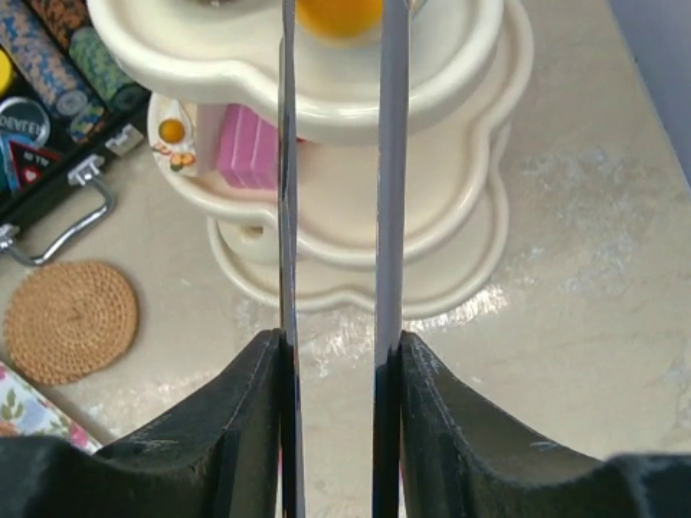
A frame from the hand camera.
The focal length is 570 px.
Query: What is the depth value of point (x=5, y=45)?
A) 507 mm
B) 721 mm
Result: A) 507 mm
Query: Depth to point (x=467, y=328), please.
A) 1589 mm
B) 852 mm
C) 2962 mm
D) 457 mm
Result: D) 457 mm
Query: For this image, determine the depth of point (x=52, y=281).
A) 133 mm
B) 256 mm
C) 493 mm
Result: C) 493 mm
